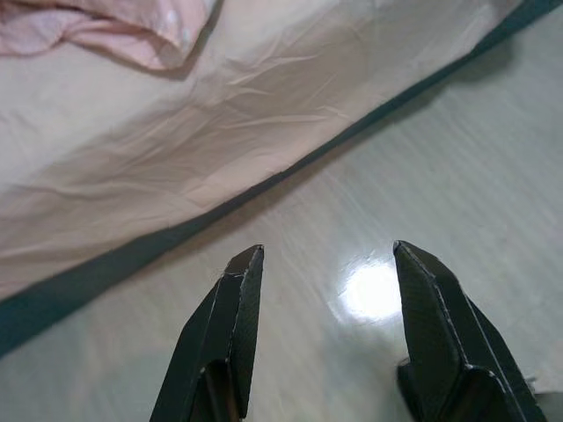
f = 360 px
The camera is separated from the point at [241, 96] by 46.0 centimeters.
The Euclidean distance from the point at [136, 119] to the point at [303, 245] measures 41.1 centimeters.
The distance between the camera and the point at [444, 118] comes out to 81.6 centimeters.
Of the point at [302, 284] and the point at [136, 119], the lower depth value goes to the point at [136, 119].
